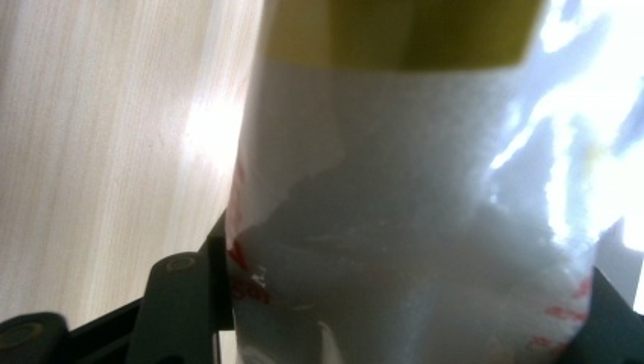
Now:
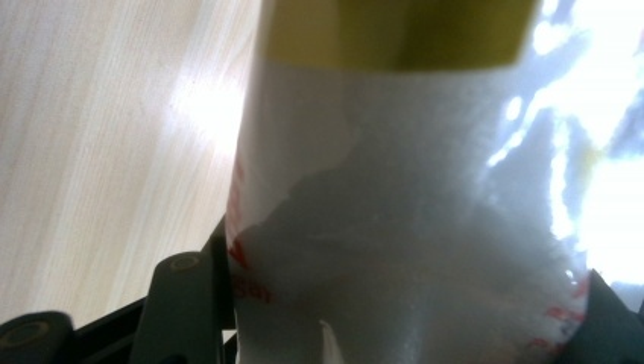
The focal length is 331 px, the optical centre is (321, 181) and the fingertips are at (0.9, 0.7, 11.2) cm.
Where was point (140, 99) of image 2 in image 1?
[159, 131]
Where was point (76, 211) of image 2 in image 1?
[111, 244]
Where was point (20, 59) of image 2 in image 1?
[50, 108]
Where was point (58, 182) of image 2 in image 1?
[92, 218]
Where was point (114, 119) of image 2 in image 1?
[137, 152]
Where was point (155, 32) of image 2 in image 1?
[166, 67]
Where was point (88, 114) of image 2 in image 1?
[114, 151]
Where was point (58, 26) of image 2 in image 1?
[80, 73]
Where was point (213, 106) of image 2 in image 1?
[226, 130]
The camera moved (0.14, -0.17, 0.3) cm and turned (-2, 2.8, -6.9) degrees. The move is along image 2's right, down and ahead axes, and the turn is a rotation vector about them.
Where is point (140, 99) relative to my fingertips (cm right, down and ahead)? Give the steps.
Match in image 1: (159, 131)
Lens distortion: small
Without the rotation = (159, 131) rotated by (2, -2.8, 6.9) degrees = (145, 97)
Disparity in x = 145 − 140 = 5 px, too small to triangulate
Estimated depth ≈ 18.8 cm
Right of the camera = (x − centre x) × depth ÷ focal length = (140 − 321) × 18.8 ÷ 331 = -10.3 cm
Down from the camera = (y − centre y) × depth ÷ focal length = (99 − 181) × 18.8 ÷ 331 = -4.7 cm
From the fingertips = (right, down, depth) − fingertips = (-10.3, -4.7, 18.8) − (0.9, 0.7, 11.2) = (-11.2, -5.4, 7.6) cm
Between the fingers? no
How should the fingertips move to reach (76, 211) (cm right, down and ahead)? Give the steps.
Match in image 1: (111, 244)
Lens distortion: small
Without the rotation = (111, 244) rotated by (2, -2.8, 6.9) degrees = (83, 207)
Disparity in x = 83 − 76 = 7 px, too small to triangulate
Estimated depth ≈ 16.9 cm
Right of the camera = (x − centre x) × depth ÷ focal length = (76 − 321) × 16.9 ÷ 331 = -12.5 cm
Down from the camera = (y − centre y) × depth ÷ focal length = (211 − 181) × 16.9 ÷ 331 = 1.5 cm
From the fingertips = (right, down, depth) − fingertips = (-12.5, 1.5, 16.9) − (0.9, 0.7, 11.2) = (-13.4, 0.8, 5.7) cm
Between the fingers? no
